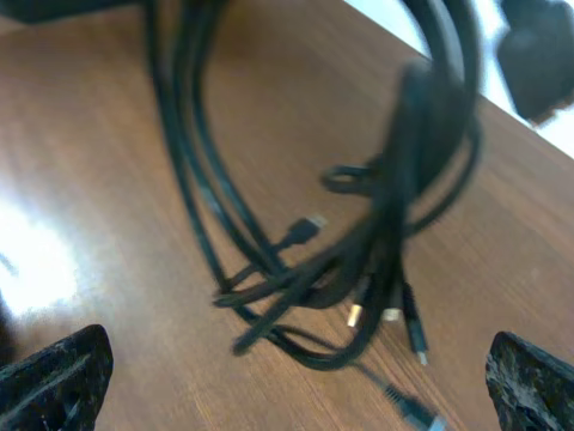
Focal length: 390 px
Of the point at 107,292 and the point at 226,99, the shallower in depth is the point at 107,292.
The point at 333,126 lies at a distance from the point at 508,235 of about 29.1 cm.
As far as I can tell, the point at 556,48 is 7.9 cm from the camera.
Out of the point at 333,126 and the point at 483,212, the one further from the camera is the point at 333,126.
The distance of the point at 483,212 from the point at 226,99 is about 42.7 cm.
